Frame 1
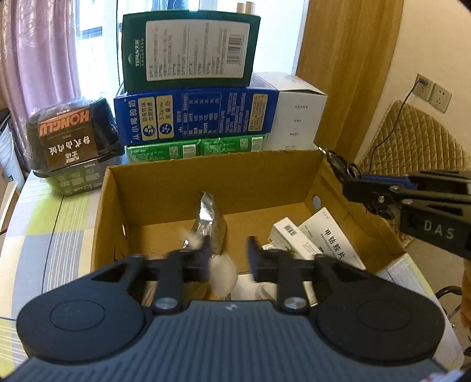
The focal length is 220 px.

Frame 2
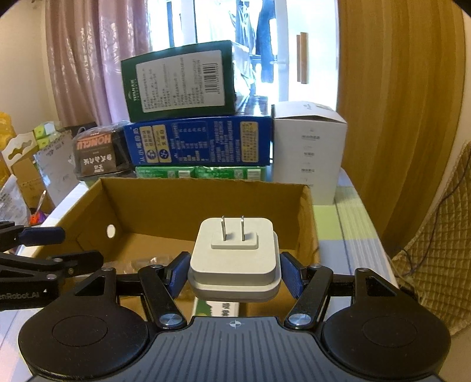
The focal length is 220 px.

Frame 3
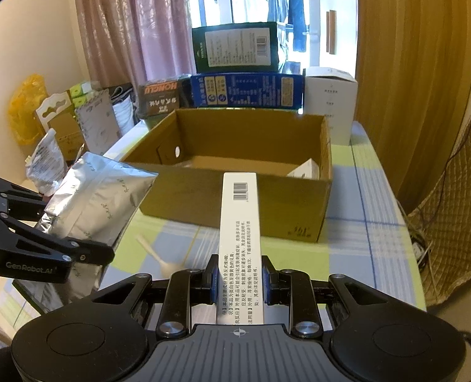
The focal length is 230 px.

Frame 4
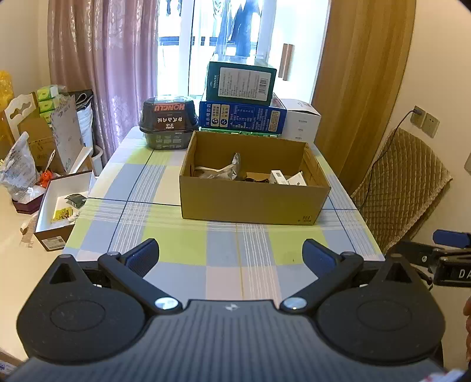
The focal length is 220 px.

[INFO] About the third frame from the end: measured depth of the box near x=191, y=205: 32.6cm
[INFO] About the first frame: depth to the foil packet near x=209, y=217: 28.4cm
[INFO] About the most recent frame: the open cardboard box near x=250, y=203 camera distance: 48.6cm
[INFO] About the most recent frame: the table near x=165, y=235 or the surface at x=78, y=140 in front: the table near x=165, y=235
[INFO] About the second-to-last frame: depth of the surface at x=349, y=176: 47.7cm
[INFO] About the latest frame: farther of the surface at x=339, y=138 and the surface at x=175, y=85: the surface at x=175, y=85
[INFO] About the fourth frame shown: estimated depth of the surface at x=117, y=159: 67.9cm
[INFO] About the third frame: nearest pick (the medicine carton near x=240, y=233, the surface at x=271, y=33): the medicine carton near x=240, y=233
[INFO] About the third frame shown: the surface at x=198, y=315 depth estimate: 27.5cm
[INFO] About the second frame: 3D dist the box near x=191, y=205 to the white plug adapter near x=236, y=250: 21.2cm
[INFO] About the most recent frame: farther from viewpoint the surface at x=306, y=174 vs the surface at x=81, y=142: the surface at x=81, y=142
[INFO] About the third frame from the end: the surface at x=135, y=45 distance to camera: 104.5cm
